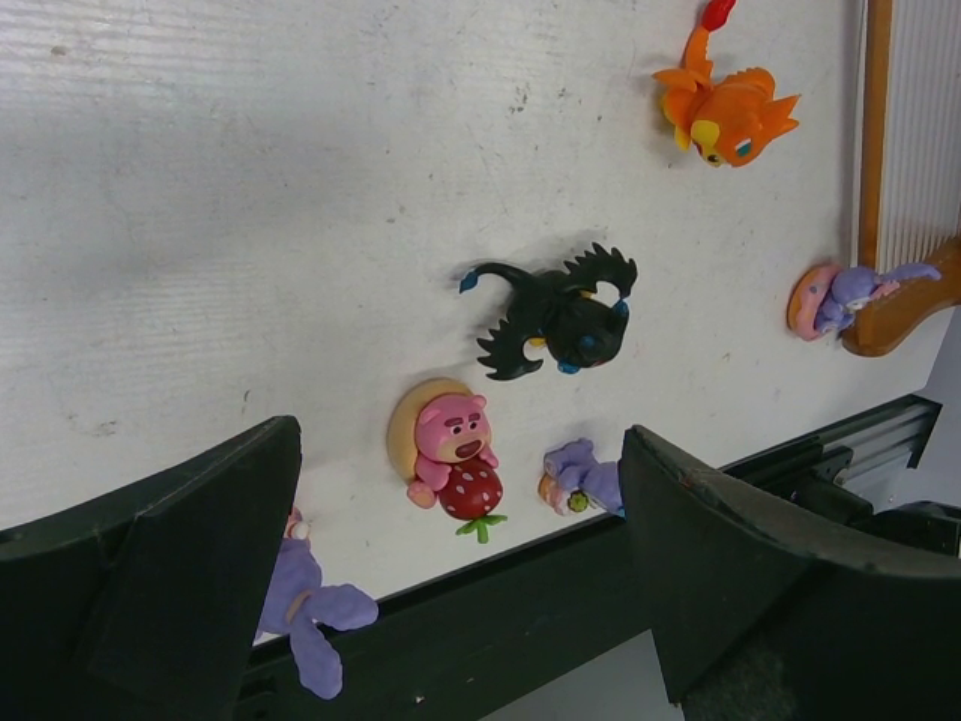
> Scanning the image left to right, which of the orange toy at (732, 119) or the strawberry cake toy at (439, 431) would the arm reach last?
the orange toy
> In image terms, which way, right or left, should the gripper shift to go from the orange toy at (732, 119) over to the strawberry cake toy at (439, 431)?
left
